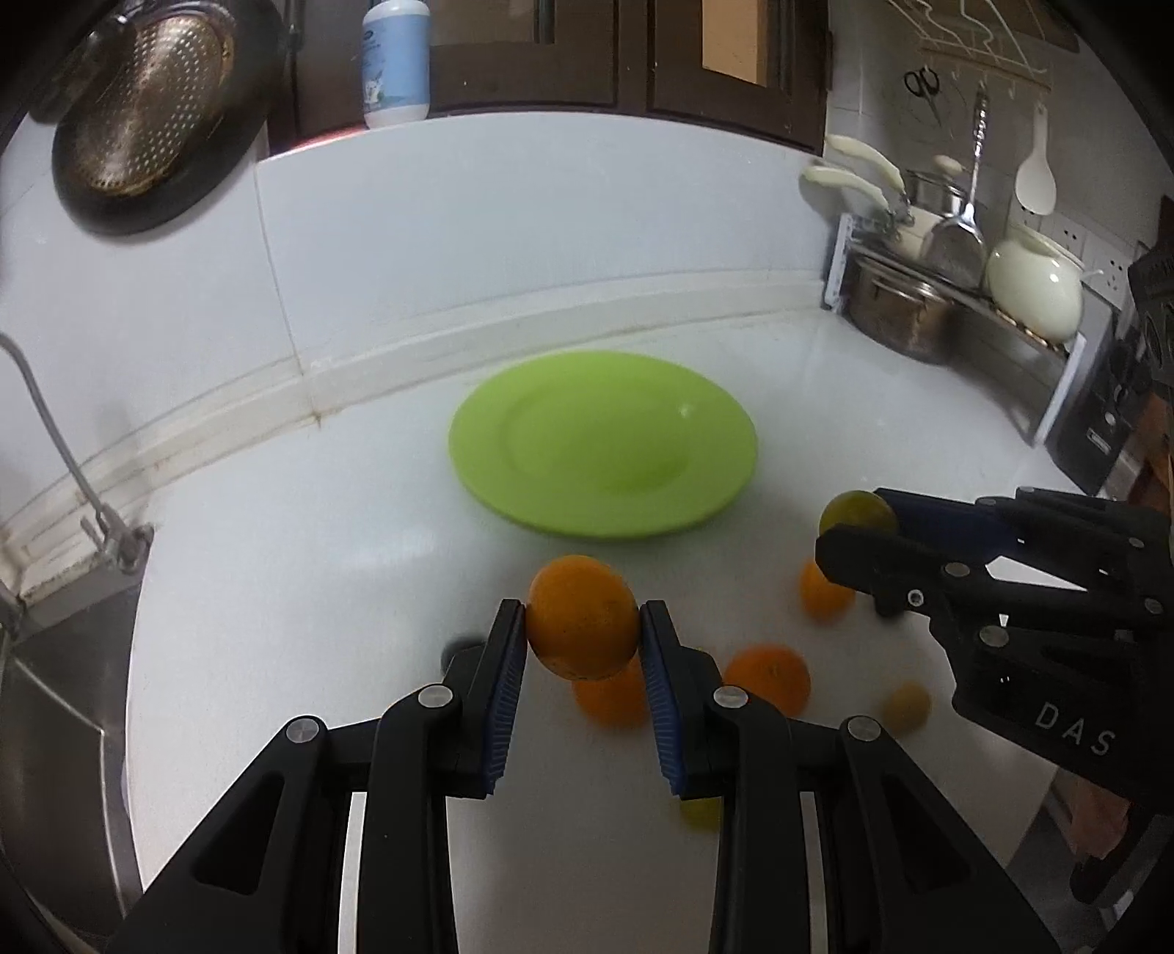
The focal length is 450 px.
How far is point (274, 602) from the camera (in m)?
0.222
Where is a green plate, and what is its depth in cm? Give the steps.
Position in the image: (605, 445)
Edge pixels: (449, 445), (756, 445)
Size in the image = 756 - 449 = 307 px
True size ~ 21.3 cm
Distance = focal length * true size / size in the image = 450 * 21.3 / 307 = 31.2 cm
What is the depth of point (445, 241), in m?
0.338
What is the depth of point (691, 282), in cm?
48.1
